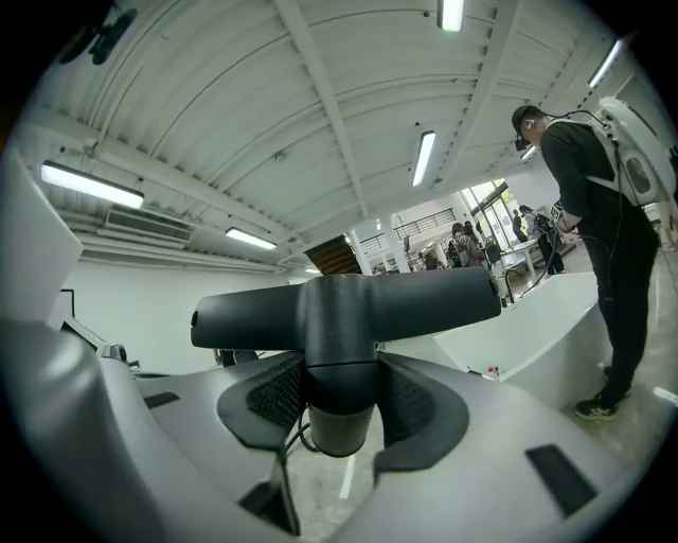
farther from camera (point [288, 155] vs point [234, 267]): point [234, 267]
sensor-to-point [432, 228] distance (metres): 5.30
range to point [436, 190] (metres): 3.44
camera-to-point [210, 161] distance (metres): 1.27
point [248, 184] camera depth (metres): 1.84
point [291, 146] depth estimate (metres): 1.57
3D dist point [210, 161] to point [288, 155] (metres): 0.93
